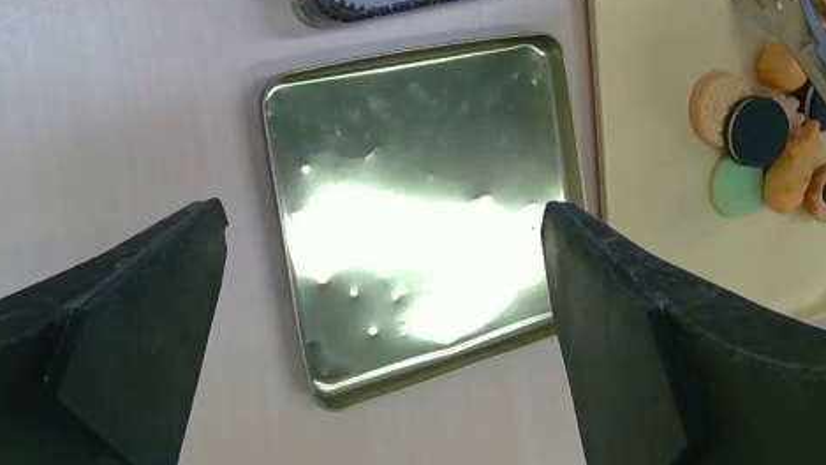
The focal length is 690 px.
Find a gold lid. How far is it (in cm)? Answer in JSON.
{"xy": [425, 208], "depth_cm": 37.5}
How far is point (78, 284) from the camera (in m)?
0.097
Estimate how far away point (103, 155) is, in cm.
31.0
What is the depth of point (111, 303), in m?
0.094
